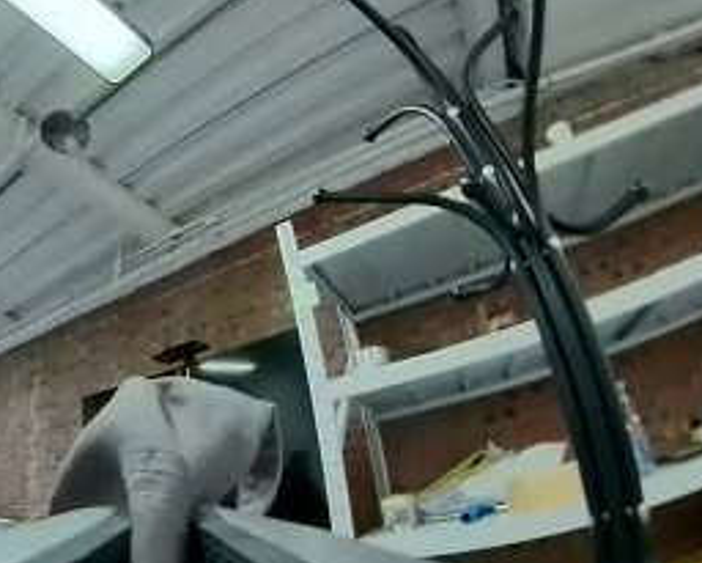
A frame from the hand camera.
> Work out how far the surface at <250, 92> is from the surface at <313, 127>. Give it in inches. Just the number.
17.1
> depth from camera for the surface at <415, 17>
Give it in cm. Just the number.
185.8
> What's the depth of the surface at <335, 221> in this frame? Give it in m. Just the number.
2.141
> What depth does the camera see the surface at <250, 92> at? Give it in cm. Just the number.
191.0
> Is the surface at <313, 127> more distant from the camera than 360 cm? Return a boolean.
False
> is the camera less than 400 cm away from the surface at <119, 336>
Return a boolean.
True
